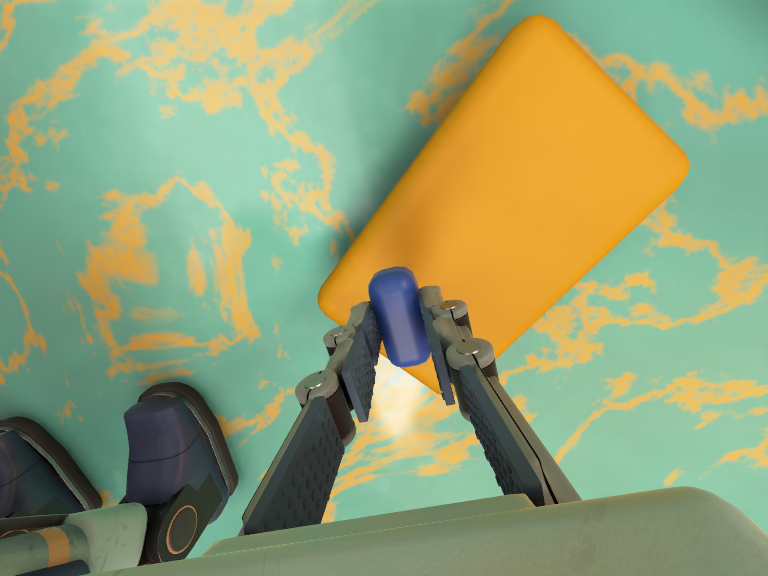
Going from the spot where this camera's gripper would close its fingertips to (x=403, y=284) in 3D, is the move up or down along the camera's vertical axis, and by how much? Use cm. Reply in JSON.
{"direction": "up", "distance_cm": 2.3}

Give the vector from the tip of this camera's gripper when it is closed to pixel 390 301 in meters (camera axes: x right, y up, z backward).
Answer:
(-0.005, 0.014, -0.002)

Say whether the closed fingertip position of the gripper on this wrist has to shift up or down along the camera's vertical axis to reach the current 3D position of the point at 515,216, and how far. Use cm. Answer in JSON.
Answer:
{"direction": "up", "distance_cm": 7.2}

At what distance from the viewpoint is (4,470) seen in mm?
404

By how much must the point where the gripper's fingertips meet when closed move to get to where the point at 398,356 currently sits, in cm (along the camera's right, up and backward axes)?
(0.0, -1.8, -1.3)

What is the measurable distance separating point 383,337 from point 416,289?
0.03m

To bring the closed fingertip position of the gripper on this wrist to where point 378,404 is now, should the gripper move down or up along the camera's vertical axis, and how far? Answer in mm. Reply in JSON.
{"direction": "down", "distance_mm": 124}

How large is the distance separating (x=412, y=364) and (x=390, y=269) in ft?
0.19

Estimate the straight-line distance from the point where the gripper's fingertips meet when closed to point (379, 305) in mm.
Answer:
17

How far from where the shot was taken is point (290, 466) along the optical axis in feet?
0.27

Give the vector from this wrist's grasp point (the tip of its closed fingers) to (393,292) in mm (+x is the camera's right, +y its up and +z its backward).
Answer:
(-3, 19, 0)

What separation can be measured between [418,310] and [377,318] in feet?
0.08

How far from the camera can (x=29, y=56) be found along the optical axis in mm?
293

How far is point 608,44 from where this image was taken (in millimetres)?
263

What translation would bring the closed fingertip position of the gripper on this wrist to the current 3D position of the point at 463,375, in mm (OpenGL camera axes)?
(16, -5, 72)

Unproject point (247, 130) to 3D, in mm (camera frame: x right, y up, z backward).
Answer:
(-130, 150, -302)

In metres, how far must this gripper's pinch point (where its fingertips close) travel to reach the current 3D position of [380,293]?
0.02

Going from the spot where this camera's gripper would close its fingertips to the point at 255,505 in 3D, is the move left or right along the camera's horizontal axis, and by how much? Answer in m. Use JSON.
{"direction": "left", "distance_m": 0.038}

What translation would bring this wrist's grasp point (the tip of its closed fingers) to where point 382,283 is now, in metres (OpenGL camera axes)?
(-0.009, 0.024, -0.002)

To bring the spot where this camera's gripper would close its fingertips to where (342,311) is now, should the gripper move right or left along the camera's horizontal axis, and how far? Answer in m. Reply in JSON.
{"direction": "left", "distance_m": 0.042}
